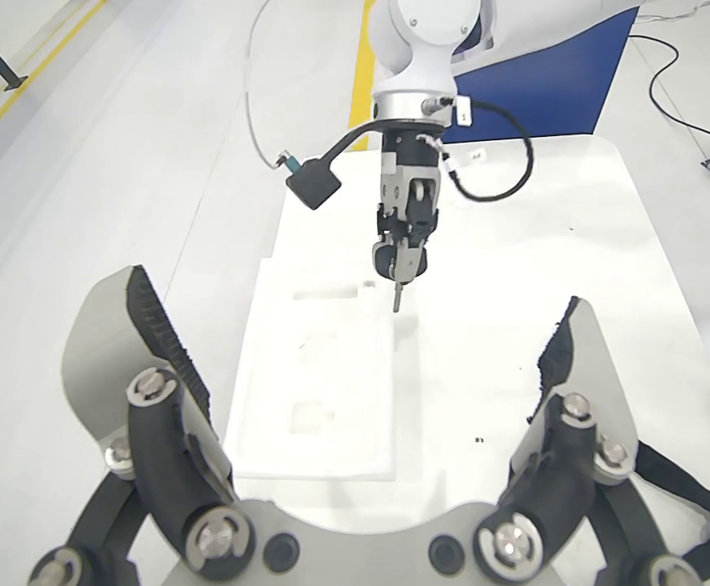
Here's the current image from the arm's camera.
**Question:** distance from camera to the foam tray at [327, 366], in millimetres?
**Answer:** It's roughly 502 mm from the lens.

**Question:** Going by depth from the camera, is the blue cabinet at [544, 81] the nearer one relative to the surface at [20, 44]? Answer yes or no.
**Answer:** yes

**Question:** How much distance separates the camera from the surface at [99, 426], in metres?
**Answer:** Estimated at 0.088 m.

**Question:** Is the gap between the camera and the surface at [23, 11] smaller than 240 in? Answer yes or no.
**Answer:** yes

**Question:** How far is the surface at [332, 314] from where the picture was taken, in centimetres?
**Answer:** I'd say 54.0 cm.

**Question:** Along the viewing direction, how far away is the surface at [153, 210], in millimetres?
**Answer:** Looks like 1674 mm.

